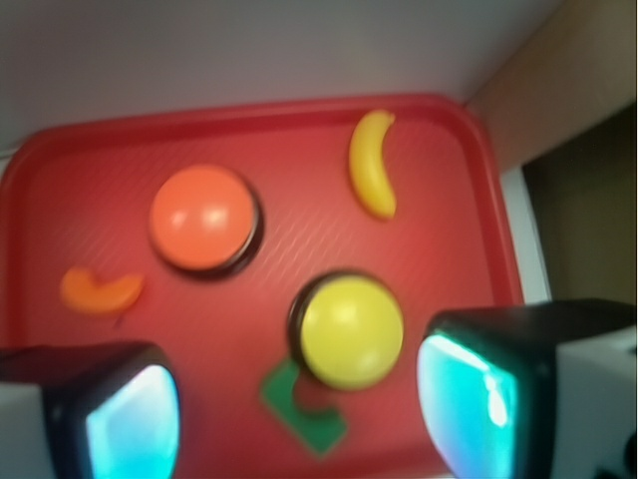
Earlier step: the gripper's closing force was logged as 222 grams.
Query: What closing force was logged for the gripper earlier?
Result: 222 grams
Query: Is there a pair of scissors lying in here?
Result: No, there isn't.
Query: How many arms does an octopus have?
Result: Eight arms
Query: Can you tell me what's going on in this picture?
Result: A gripper with glowing blue-green fingertips hovers over a red tray holding two round domed buttons, a toy banana, a curved orange piece and a green block with a rounded notch.
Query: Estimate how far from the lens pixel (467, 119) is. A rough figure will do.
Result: 28 centimetres
